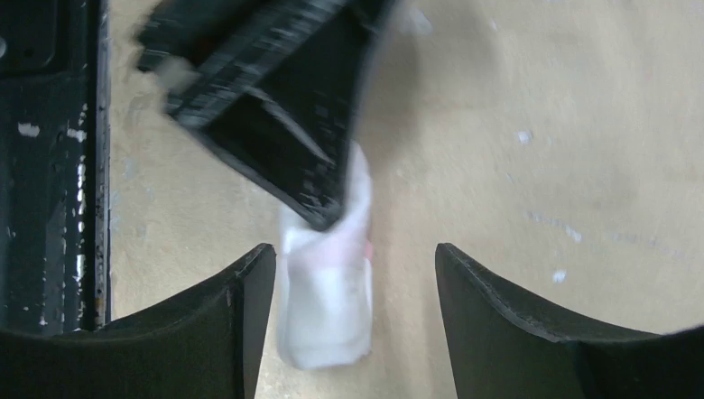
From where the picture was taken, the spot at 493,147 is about 20.0 cm away.
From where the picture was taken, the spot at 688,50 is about 19.8 cm away.
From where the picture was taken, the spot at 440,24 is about 21.5 cm away.
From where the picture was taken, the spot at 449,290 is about 12.4 cm away.
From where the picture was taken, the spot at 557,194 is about 19.3 cm away.
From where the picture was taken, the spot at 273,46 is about 10.5 cm away.
